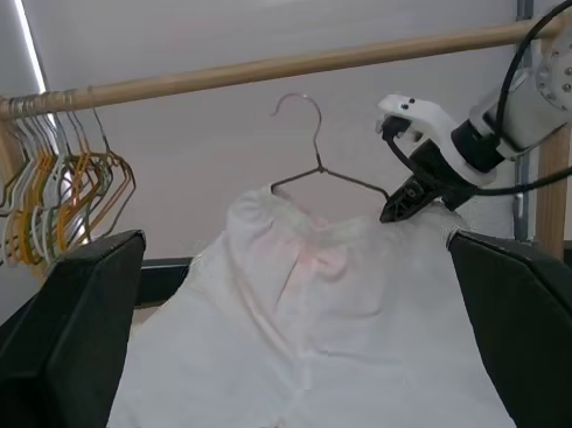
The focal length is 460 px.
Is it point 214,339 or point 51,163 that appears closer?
point 214,339

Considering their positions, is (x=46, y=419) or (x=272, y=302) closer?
(x=46, y=419)

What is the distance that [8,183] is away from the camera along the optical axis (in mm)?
612

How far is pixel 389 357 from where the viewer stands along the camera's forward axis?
0.437 metres

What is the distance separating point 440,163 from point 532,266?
1.193 feet

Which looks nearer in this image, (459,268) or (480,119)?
(459,268)

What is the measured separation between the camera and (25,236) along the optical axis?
1.786ft

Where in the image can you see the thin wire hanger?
(320, 167)

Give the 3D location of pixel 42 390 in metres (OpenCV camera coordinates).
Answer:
(-0.032, 0.024, 0.059)

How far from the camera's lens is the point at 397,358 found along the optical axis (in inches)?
17.16

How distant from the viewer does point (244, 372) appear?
43.9cm

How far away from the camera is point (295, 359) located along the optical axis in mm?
441

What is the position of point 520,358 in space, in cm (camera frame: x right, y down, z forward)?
(4.0, 2.5, 8.0)

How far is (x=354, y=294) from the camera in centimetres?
46.2

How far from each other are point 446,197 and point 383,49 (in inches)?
9.81

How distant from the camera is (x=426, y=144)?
0.434m

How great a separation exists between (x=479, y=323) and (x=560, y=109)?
33.1 cm

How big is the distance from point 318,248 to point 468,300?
0.376 metres
